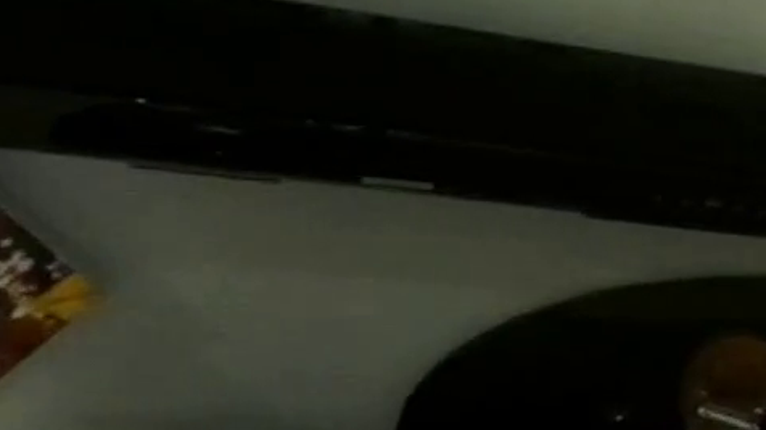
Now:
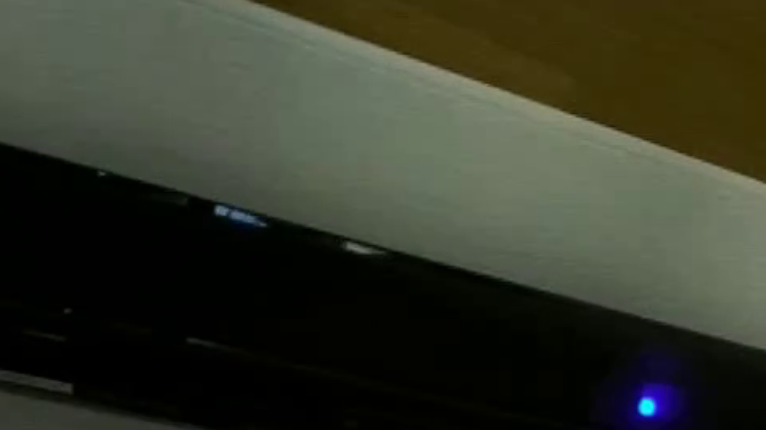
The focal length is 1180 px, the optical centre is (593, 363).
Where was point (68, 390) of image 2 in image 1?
[428, 188]
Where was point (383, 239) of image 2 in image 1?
[613, 42]
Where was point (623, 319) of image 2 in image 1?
out of view
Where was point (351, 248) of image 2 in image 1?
[598, 61]
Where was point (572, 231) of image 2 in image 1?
[755, 18]
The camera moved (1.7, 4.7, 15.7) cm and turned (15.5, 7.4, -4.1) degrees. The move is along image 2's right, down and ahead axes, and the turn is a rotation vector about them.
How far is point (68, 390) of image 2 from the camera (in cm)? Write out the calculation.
Same point in image 1: (428, 188)
Lens distortion: small
Corrected for the turn = (428, 188) rotated by (-15.5, -7.4, 4.1) degrees = (271, 492)
Shift in x = 271 - 68 = 203 px
Pixels from centre = 271 - 593 = -322 px
Depth = (focal length * move right - pixels from centre * move ahead) / shift = (1180 * 1.7 - (-322) * 15.7) / 203 = (2006 - (-5055.4)) / 203 = 7061.4 / 203 = 34.8 cm
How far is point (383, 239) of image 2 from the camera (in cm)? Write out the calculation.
Same point in image 1: (613, 42)
Lens distortion: small
Corrected for the turn = (613, 42) rotated by (-15.5, -7.4, 4.1) degrees = (472, 365)
Shift in y = 365 - 239 = 126 px
Pixels from centre = 365 - 363 = 2 px
Depth = (focal length * move down - pixels from centre * move ahead) / shift = (1180 * 4.7 - 2 * 15.7) / 126 = (5546 - 31.4) / 126 = 5514.6 / 126 = 43.8 cm
